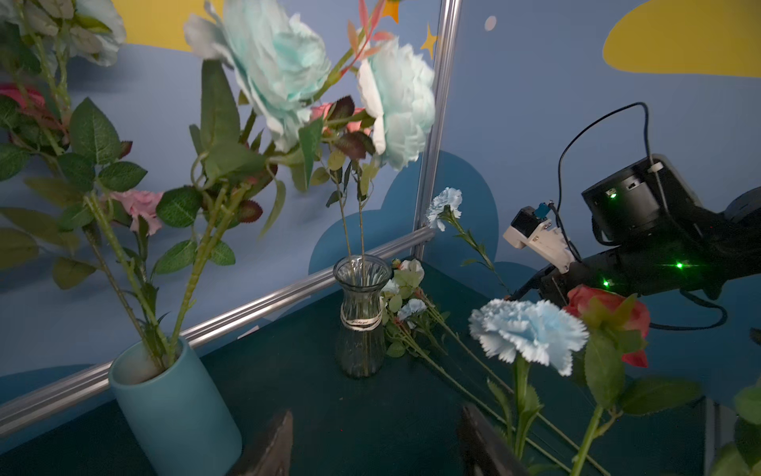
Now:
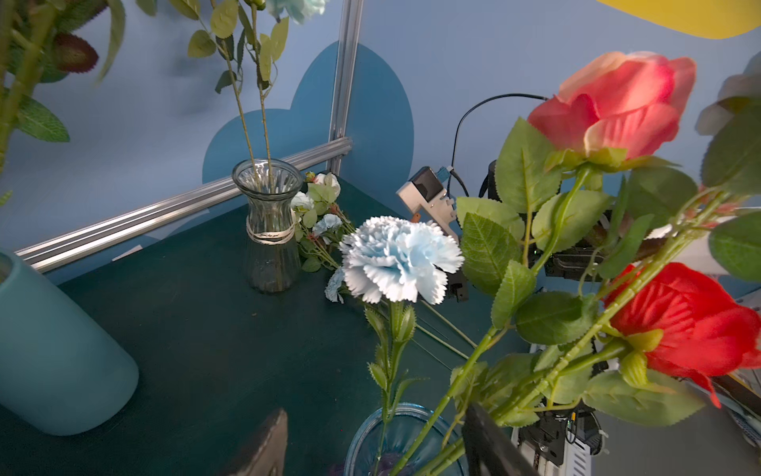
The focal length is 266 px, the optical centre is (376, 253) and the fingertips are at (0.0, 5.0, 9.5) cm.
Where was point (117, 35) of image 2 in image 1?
[279, 203]
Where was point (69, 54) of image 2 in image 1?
[246, 211]
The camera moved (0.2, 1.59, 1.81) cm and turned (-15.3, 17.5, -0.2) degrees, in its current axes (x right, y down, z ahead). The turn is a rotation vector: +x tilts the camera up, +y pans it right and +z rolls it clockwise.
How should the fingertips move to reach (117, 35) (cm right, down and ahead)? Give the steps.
Same point in image 1: (279, 203)
Lens distortion: small, but non-square pixels can throw off triangulation
Estimated depth ≈ 11.3 cm
Right of the camera ≈ -11.0 cm
Down from the camera ≈ -8.7 cm
From the fingertips = (right, down, depth) − fingertips = (-11.0, -8.7, 11.3) − (0.0, 5.0, 9.5) = (-11.0, -13.7, 1.8) cm
If I closed now, would that point be between the fingertips? no
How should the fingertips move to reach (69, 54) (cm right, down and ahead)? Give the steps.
Same point in image 1: (246, 211)
Lens distortion: small, but non-square pixels can throw off triangulation
Estimated depth ≈ 13.6 cm
Right of the camera ≈ -15.6 cm
Down from the camera ≈ -9.6 cm
From the fingertips = (right, down, depth) − fingertips = (-15.6, -9.6, 13.6) − (0.0, 5.0, 9.5) = (-15.6, -14.6, 4.1) cm
If I closed now, would that point be between the fingertips? no
